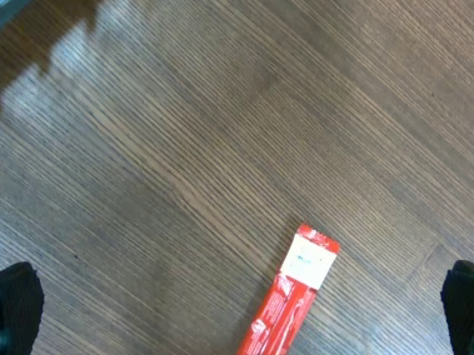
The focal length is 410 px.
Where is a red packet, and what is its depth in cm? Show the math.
Location: (312, 254)
Endpoints: (268, 294), (306, 313)
Size in the image = √((306 - 268)² + (313 - 294)²) = 42 px
True size ≈ 2.8 cm
Distance = focal length × true size / size in the image = 410 × 2.8 / 42 = 27.3 cm
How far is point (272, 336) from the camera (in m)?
0.251
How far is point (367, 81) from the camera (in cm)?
27.9
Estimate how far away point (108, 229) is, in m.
0.238
